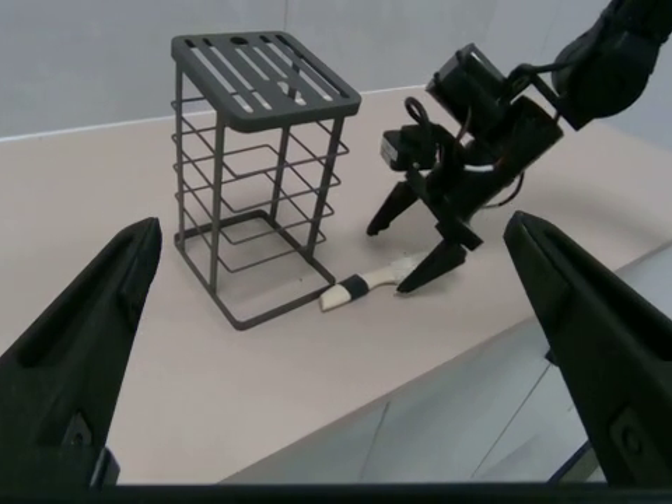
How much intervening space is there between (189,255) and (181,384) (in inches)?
6.36

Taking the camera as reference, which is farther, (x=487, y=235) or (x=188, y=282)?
(x=487, y=235)

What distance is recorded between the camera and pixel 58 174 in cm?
55.8

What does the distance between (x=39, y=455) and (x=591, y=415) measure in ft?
0.33

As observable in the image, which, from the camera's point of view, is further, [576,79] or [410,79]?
[410,79]

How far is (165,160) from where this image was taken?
2.068 ft

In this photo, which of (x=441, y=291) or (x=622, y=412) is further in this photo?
(x=441, y=291)

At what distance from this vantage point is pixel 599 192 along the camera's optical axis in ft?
2.62

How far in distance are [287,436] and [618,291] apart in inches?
11.44

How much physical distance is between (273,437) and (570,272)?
0.932ft

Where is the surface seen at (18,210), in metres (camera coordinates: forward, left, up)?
(0.486, 0.356, 0.046)

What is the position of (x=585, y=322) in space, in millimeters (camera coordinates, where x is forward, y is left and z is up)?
(97, -51, -15)

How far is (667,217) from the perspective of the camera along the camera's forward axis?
2.505ft

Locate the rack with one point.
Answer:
(263, 168)

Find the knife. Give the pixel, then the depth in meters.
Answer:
(361, 287), 0.476 meters

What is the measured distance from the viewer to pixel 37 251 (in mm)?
441

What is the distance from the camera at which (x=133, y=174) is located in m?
0.59

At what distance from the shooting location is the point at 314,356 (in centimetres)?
40.5

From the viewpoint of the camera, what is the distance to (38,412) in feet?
0.21
